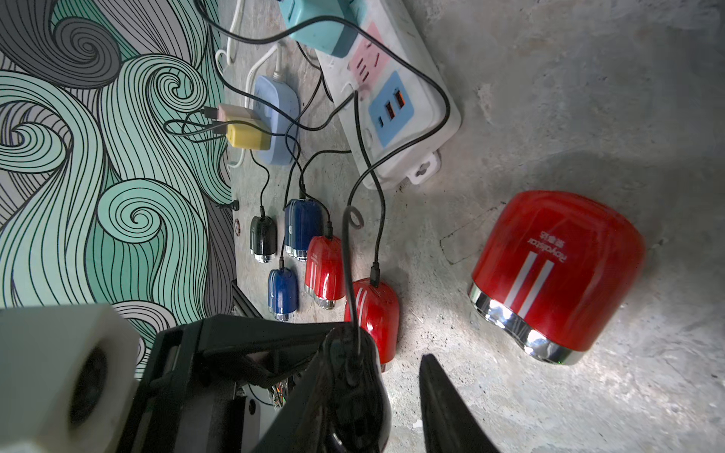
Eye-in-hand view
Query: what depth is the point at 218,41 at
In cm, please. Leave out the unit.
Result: 61.8
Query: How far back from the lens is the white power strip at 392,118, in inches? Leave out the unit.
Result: 6.6
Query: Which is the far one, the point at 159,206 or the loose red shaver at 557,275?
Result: point at 159,206
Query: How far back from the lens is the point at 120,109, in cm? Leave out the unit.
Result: 52.7
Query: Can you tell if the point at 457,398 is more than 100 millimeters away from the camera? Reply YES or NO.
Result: NO
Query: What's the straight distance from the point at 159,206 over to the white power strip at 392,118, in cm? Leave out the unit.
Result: 65.6
